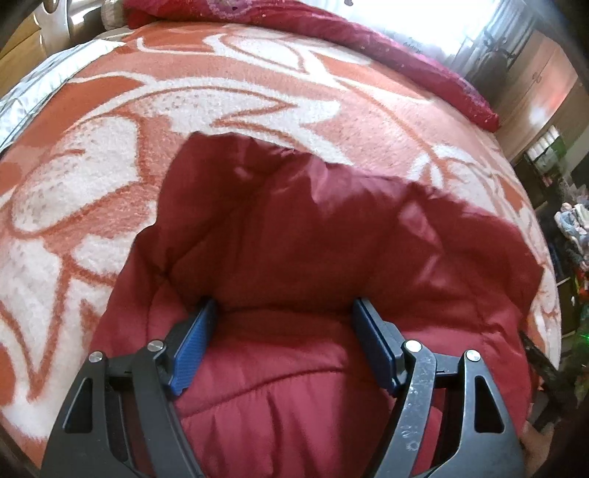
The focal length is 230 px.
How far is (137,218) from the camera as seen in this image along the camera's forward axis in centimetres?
16.4

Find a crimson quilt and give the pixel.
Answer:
(368, 37)

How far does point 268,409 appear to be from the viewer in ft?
0.26

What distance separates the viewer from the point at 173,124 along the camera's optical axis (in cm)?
22.3

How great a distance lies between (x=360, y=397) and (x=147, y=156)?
0.27m

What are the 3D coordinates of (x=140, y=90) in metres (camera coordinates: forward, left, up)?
(0.243, 0.222, 0.235)

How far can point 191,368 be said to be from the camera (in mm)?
79

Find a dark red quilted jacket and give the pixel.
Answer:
[294, 220]

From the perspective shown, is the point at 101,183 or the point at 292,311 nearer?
the point at 292,311

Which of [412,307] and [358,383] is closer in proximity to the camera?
[358,383]

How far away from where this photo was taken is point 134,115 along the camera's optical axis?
0.22m

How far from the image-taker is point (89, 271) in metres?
0.13

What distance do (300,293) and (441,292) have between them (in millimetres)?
91

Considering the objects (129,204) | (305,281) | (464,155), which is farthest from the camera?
(464,155)

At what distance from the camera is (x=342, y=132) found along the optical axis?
0.28 metres

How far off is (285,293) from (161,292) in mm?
70

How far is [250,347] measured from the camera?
103mm

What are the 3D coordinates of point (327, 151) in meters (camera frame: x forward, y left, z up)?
(0.253, -0.053, 0.107)

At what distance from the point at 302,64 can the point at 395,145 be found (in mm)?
276
